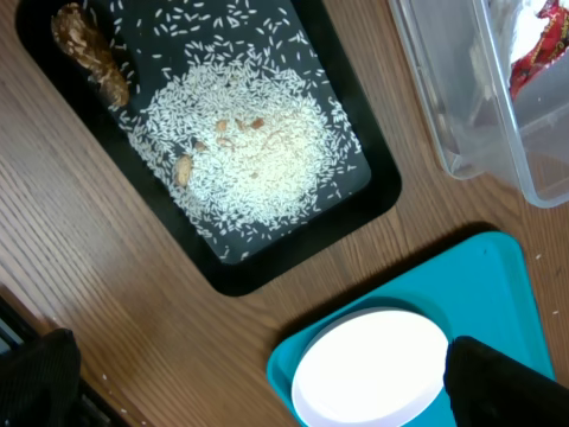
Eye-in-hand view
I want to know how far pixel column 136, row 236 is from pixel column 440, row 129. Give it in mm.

291 millimeters.

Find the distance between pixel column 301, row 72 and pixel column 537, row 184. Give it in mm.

202 millimeters.

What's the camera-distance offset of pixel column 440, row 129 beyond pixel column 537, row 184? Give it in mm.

55 millimeters.

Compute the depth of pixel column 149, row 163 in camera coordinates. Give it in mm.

314 millimeters.

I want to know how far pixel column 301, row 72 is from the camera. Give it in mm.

313 millimeters.

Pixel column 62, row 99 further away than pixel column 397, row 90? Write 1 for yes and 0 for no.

0

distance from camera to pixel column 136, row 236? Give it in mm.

338 millimeters.

